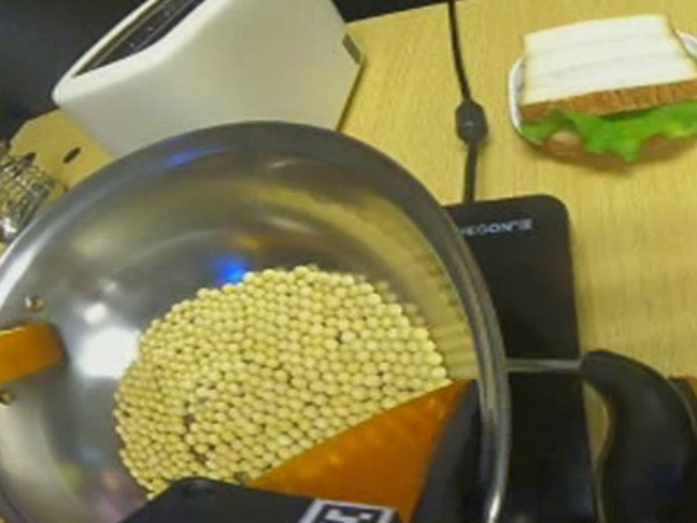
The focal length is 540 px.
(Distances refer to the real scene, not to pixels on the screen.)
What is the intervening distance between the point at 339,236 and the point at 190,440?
0.403 ft

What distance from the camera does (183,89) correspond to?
10.22 inches

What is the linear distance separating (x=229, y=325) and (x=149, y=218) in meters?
0.071

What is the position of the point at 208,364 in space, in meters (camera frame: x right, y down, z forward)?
(-0.068, 0.052, 0.230)

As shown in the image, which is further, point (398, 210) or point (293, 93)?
point (293, 93)

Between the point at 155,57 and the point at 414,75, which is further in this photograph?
the point at 414,75

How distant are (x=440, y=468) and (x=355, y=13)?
63.0cm

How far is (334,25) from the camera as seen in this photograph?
38.2cm

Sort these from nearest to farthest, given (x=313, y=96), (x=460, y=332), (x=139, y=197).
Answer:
(x=460, y=332)
(x=139, y=197)
(x=313, y=96)

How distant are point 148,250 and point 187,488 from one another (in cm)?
18.9

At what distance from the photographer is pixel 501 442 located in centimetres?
11.6

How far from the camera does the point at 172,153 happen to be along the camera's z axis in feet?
0.751

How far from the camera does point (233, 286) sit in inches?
9.92

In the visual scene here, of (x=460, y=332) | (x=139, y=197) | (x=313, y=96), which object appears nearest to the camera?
(x=460, y=332)

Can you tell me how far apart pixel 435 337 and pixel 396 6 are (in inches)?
21.15

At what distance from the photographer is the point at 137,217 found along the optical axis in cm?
24.8

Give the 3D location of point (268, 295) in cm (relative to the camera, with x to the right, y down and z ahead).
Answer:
(-3.7, 1.7, 23.9)

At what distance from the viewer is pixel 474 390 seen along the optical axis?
133 millimetres

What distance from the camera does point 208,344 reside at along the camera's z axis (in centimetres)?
23.7

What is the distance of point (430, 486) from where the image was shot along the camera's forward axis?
0.094 meters

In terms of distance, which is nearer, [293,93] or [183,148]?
[183,148]

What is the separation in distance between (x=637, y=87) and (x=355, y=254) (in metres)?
0.170

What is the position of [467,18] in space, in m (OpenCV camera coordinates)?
(0.086, -0.232, 0.405)
